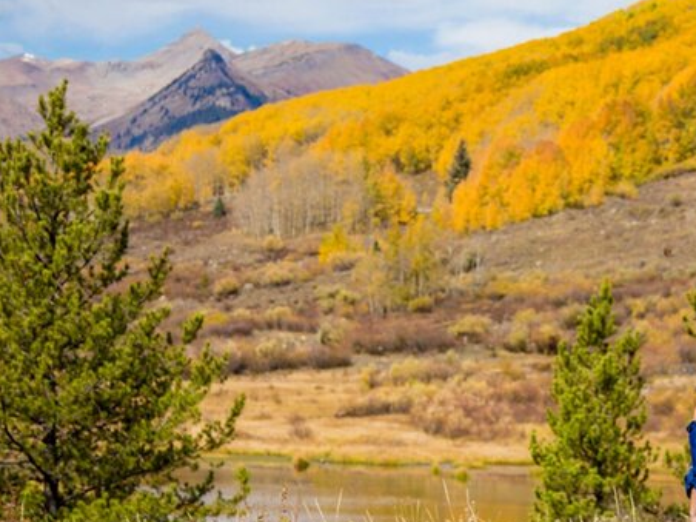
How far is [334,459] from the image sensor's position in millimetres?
38537

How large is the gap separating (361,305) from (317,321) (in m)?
5.99

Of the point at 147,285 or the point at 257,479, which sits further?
the point at 257,479

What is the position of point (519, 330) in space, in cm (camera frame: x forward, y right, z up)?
(5782, 913, -371)

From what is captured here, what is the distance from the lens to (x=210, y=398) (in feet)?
162

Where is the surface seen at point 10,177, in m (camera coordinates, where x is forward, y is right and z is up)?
(15.42, -4.24, 1.05)

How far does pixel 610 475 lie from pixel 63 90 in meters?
9.94

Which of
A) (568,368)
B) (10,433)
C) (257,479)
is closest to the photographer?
(10,433)

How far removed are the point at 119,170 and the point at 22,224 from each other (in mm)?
1494

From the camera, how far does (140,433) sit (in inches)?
584

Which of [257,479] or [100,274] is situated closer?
[100,274]

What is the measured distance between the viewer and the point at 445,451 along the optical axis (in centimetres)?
3918

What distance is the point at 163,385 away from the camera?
1521 cm

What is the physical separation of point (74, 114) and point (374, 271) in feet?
209

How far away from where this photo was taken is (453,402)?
4478cm

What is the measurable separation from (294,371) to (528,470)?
22611 mm

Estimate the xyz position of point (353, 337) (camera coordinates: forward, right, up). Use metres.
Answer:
(62.59, 0.43, -4.37)

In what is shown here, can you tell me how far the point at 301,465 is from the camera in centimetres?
3704

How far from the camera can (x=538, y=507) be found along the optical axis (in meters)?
17.6

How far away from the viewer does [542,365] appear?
168 feet

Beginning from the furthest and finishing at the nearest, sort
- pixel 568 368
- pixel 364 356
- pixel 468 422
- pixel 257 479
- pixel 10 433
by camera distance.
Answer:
pixel 364 356, pixel 468 422, pixel 257 479, pixel 568 368, pixel 10 433

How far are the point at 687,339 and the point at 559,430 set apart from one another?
115 ft

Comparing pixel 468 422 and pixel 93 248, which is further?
pixel 468 422
